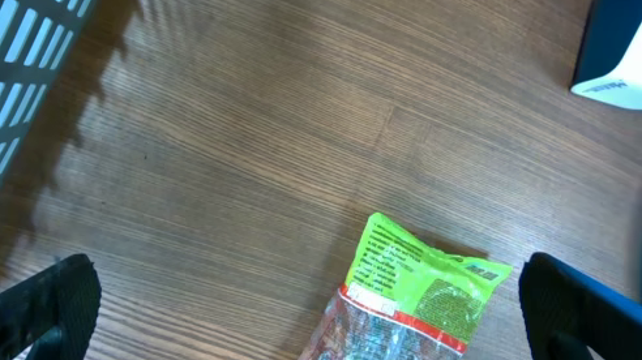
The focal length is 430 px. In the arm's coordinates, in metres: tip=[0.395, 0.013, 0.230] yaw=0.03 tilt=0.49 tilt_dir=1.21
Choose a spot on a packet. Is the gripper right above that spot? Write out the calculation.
Packet: pixel (405, 309)
Going straight down, the gripper lands at: (250, 168)
Offset right in the image ≈ 0.122 m
Offset up in the image ≈ -0.112 m
Image right, in the arm's axes = (cos(yaw), sin(yaw)) = (cos(0.03), sin(0.03)) = (1.000, 0.030)
Image up, in the arm's axes = (-sin(yaw), cos(yaw)) = (-0.030, 1.000)
Move = offset right × image right + offset up × image up = 0.122 × (1.000, 0.030) + (-0.112) × (-0.030, 1.000) = (0.125, -0.108) m
Target = tip + move = (0.395, 0.013) + (0.125, -0.108) = (0.520, -0.095) m
Length of the move = √(0.125² + (-0.108)²) = 0.165 m
Lined up (within 0.02 m)? 0.165 ≥ 0.02, so no
